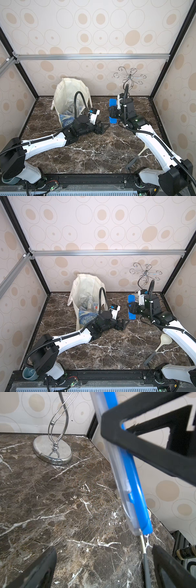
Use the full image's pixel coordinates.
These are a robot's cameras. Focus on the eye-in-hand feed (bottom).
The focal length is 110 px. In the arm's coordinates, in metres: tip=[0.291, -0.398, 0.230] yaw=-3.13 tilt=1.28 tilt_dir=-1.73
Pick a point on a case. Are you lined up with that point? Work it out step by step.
Case: at (133, 493)
Where the gripper would land if it went straight down: (54, 582)
Offset right in the picture: about 0.003 m
Offset up in the picture: about 0.031 m
Picture right, in the arm's axes = (cos(yaw), sin(yaw)) = (cos(-3.13), sin(-3.13)) = (-1.000, -0.012)
Picture up, in the arm's axes = (-sin(yaw), cos(yaw)) = (0.012, -1.000)
Move = offset right * picture right + offset up * picture up = 0.003 * (-1.000, -0.012) + 0.031 * (0.012, -1.000) = (-0.003, -0.031) m
New position = tip + move = (0.291, -0.398) + (-0.003, -0.031) = (0.288, -0.429) m
Distance to move = sqrt((-0.003)^2 + (-0.031)^2) = 0.031 m
Lined up (within 0.02 m)? 0.031 >= 0.02, so no
